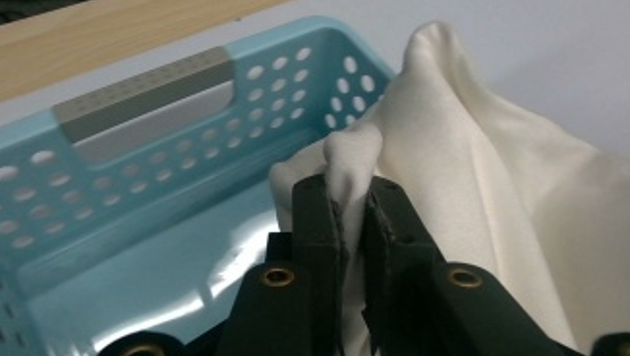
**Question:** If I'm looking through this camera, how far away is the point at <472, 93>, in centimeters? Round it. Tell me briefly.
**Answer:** The depth is 16 centimeters.

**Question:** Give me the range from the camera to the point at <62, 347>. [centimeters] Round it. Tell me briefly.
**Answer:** The depth is 20 centimeters.

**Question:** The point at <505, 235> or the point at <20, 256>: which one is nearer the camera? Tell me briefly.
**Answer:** Should be the point at <505, 235>.

